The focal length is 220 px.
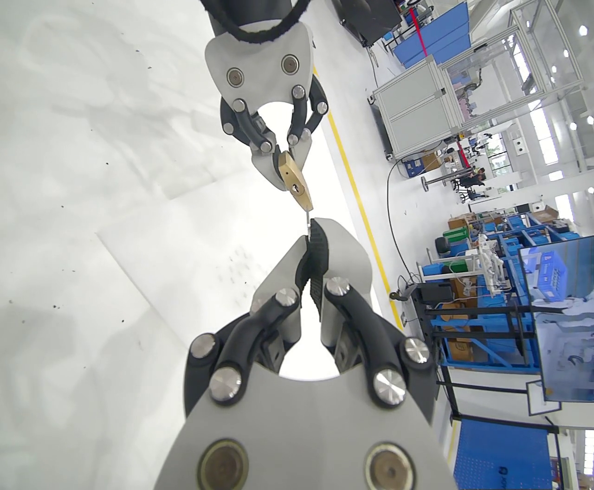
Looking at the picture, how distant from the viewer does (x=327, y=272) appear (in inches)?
3.96

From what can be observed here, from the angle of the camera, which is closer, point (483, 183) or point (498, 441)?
point (498, 441)

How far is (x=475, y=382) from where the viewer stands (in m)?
2.362

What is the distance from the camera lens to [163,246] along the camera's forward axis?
0.230 meters

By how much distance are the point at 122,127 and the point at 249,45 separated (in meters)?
0.185

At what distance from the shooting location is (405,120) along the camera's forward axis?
2916 mm

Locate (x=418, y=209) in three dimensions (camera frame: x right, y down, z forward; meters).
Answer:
(1.911, -0.435, 3.592)

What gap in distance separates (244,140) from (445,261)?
12.409 feet

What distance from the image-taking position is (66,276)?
17.1cm

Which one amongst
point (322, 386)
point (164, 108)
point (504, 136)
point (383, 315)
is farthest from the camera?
point (504, 136)

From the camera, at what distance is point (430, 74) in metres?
2.646

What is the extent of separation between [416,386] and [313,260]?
70 millimetres

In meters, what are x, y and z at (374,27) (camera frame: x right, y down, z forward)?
(1.135, -3.291, 3.291)

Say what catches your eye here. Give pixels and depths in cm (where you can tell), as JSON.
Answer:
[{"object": "small brass padlock", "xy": [294, 181], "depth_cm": 17.6}, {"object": "thin silver key", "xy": [308, 218]}]

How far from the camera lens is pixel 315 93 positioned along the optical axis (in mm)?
164

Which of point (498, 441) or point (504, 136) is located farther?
point (504, 136)

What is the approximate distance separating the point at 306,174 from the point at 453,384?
10.480 ft

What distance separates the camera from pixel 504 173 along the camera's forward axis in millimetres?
5297
